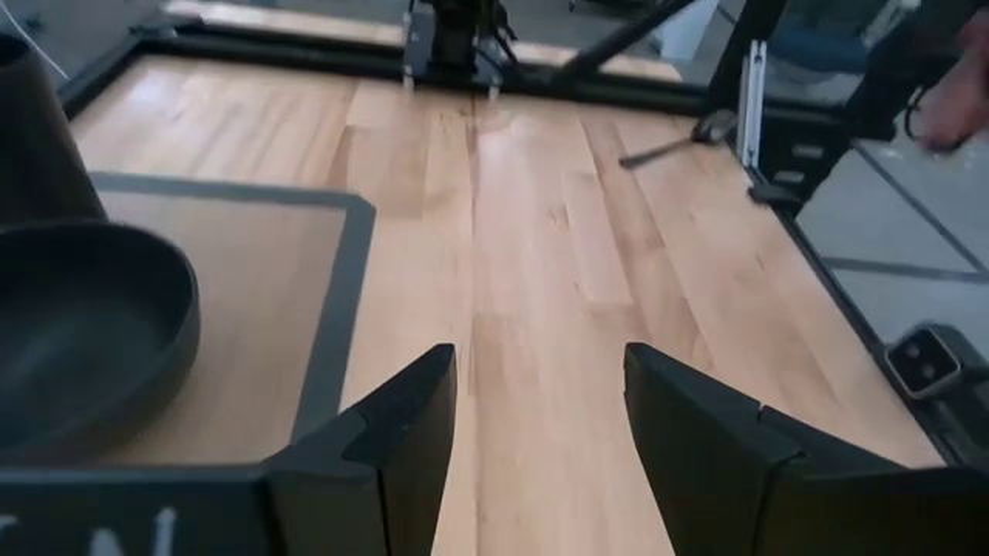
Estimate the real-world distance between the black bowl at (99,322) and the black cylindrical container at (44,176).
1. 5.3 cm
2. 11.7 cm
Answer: 2
